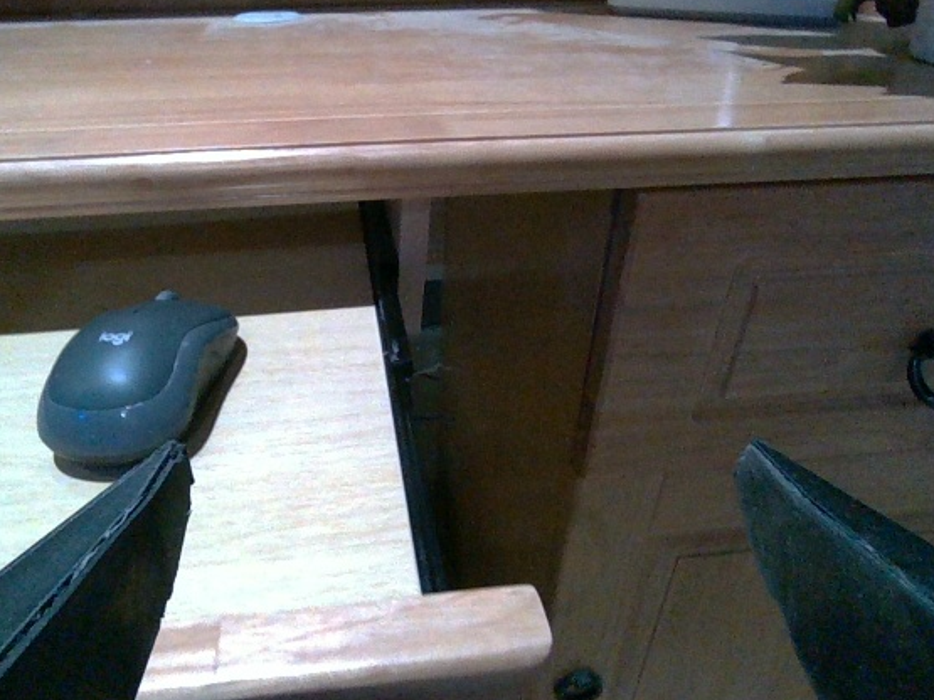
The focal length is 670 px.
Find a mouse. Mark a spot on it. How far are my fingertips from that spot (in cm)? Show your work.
Where the fingertips would meet: pixel (455, 468), depth ≈ 10.0 cm
Mouse: pixel (127, 384), depth ≈ 22.3 cm
Forward = object depth − fingertip depth = 22.3 − 10.0 = 12.3 cm
Right of the fingertips ≈ -10.0 cm
Down from the fingertips ≈ 0.0 cm
Distance = √(forward² + right² + down²) = √(12.3² + (-10.0)² + 0.0²) = 15.9 cm
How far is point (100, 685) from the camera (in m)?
0.077
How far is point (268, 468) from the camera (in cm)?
23.0
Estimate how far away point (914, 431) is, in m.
0.435
